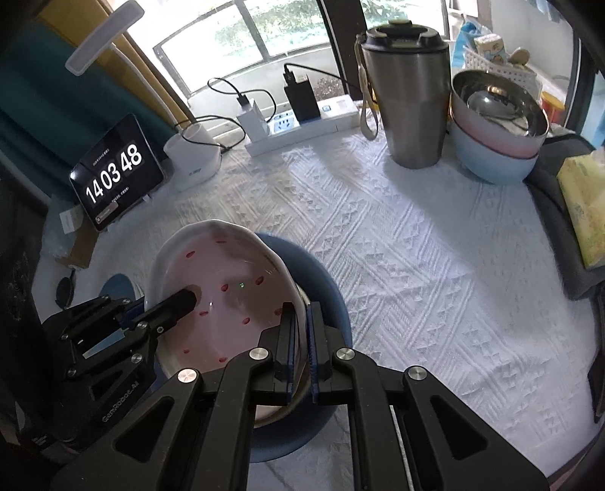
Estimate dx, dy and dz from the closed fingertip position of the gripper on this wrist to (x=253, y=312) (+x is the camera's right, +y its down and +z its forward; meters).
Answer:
(-0.034, 0.011, 0.030)

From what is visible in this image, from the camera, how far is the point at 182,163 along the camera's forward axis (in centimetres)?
36.3

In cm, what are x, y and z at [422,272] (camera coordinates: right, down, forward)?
(11.2, 2.3, 18.9)

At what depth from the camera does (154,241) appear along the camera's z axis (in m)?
0.33

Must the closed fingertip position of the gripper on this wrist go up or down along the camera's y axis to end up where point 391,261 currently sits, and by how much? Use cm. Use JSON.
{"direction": "up", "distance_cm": 2.2}

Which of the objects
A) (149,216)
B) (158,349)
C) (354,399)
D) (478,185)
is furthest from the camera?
(149,216)

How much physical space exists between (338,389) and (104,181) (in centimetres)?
55.9

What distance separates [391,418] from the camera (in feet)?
0.15

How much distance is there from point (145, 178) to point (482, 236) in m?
0.55

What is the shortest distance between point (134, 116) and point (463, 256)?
1.839ft

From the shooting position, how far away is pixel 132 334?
109mm

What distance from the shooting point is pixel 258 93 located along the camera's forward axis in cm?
145.6

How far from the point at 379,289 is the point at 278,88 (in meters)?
1.80

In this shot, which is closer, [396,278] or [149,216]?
[396,278]

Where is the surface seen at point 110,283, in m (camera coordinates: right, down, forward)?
(-0.297, 0.059, 0.272)

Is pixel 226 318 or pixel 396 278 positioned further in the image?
pixel 396 278

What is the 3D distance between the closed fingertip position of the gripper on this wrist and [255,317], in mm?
46

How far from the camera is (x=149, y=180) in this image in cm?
38.3

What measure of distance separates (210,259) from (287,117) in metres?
0.28

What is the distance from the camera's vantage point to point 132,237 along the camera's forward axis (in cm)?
36.0

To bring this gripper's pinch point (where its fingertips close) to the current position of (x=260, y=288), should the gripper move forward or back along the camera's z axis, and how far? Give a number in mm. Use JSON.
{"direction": "forward", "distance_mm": 30}

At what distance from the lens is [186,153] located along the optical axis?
350 millimetres

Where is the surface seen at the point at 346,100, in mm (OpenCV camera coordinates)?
(75, -236, 317)

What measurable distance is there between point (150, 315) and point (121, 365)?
0.04 meters

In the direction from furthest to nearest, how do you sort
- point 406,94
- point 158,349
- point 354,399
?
point 406,94
point 158,349
point 354,399

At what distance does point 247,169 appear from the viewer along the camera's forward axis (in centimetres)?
33.7

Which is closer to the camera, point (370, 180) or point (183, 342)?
point (183, 342)
